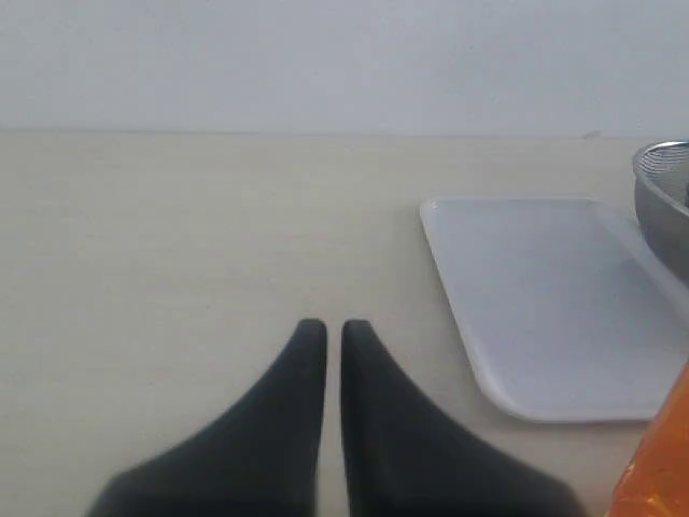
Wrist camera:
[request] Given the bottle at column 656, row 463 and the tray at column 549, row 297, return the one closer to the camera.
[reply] The bottle sits closer.
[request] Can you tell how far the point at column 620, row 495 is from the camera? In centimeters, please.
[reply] 27.1 cm or so.
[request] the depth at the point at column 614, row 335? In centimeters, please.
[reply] Depth: 40.3 cm.
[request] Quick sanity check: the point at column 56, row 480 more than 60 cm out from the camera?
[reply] No
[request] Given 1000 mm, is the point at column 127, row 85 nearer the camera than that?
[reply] Yes
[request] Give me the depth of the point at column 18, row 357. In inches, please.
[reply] Estimated at 14.2 in.
